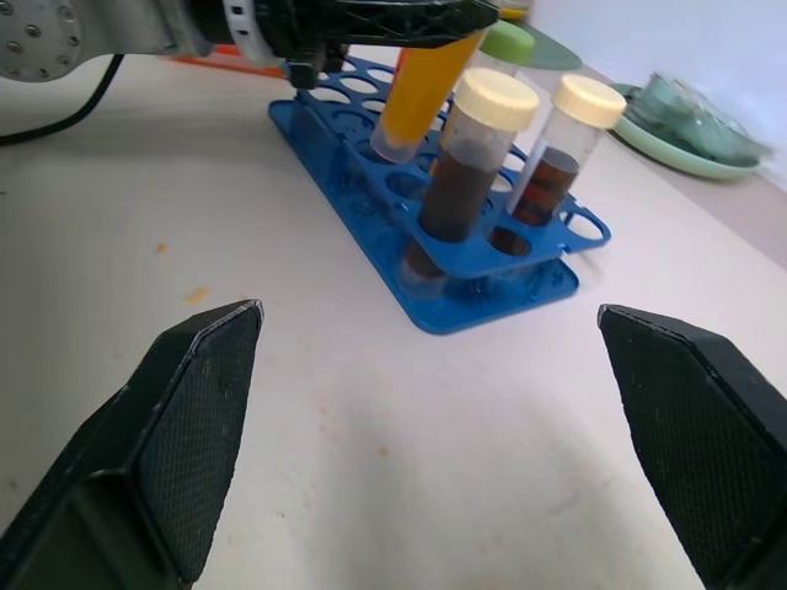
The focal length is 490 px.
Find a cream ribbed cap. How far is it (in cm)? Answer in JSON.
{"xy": [490, 97], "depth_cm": 19.3}
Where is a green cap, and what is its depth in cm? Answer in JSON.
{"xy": [509, 43], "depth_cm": 26.1}
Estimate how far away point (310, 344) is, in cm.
22.8
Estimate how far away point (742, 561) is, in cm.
6.3
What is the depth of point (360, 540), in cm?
17.2
